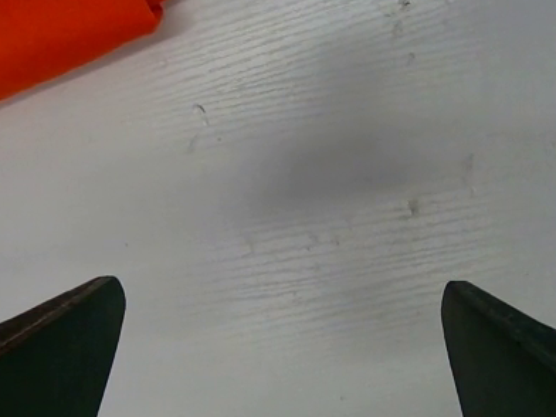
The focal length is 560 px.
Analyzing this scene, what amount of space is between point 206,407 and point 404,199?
144mm

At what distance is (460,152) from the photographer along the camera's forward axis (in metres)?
0.24

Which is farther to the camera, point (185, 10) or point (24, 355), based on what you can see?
point (185, 10)

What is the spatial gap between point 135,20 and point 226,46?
0.04 metres

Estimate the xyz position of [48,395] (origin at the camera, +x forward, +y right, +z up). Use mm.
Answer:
(109, -45, -37)

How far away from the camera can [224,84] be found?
0.24 m

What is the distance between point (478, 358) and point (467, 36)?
153 mm

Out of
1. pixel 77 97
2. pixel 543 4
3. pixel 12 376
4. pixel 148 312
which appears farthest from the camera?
pixel 148 312

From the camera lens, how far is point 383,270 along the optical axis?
252 mm

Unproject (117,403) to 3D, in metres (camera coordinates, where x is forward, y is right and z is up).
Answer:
(0.284, -0.083, -0.100)

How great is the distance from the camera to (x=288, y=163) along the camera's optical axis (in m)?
0.24

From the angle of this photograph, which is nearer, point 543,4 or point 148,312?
point 543,4

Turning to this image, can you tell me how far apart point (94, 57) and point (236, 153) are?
6.9 centimetres

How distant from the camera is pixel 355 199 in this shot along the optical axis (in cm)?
24.6

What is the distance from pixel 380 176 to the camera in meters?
0.24

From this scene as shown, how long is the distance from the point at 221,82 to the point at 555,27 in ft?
0.46

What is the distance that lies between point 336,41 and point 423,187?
72 mm

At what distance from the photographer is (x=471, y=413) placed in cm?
12.1

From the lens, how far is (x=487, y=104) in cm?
23.0

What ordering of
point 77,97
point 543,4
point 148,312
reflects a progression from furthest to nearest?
point 148,312, point 77,97, point 543,4

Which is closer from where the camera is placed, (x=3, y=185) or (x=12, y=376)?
(x=12, y=376)

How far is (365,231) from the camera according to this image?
0.25m

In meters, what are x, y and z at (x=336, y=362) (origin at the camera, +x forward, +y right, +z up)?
(0.265, 0.029, -0.074)
